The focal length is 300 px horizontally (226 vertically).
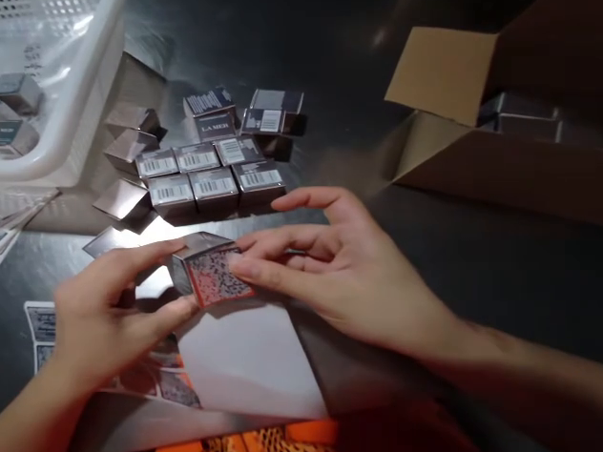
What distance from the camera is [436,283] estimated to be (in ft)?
1.204

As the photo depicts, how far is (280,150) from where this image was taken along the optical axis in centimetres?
35.3

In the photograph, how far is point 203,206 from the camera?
0.306 meters

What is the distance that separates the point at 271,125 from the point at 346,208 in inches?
6.66

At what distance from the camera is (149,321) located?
173 millimetres

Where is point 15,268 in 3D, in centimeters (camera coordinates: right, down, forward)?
(-29.2, 6.6, 24.2)

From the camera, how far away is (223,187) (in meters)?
0.274

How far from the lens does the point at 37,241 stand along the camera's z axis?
259 millimetres

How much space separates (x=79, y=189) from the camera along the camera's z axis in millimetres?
293

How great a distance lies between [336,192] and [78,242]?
263 millimetres

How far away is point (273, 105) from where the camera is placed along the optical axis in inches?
12.77

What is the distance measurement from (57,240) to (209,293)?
21.7 cm

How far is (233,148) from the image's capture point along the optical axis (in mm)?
293

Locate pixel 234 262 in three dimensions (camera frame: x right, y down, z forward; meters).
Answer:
(-0.038, 0.030, 0.186)

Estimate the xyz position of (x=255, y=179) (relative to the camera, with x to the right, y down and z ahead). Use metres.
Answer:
(-0.038, -0.057, 0.282)
